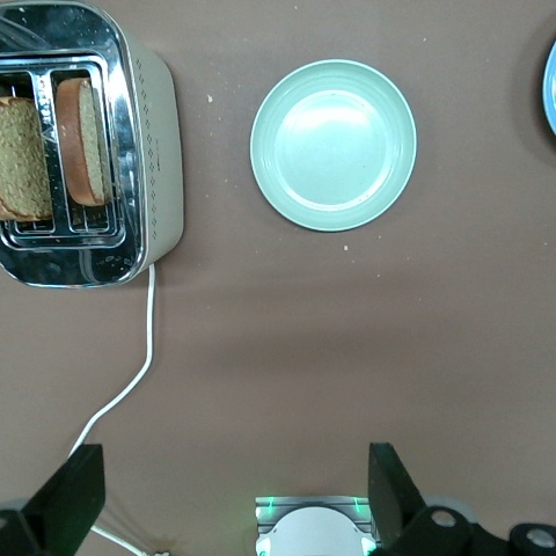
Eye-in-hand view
Query: Where would you grab the toaster, its right or left side, to pull it out toward the nearest side edge of the image?
Result: left
Query: If I slice the image with a vertical cut through the gripper, which piece, right or left, would not contain the toaster?
Result: right
